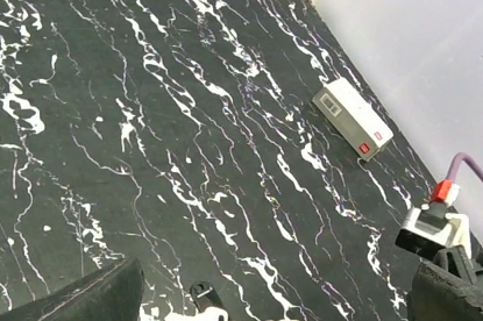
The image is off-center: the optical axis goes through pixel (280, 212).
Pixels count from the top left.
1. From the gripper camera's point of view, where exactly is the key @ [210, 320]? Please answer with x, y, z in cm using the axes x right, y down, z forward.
(-5.8, 9.0, 38.0)
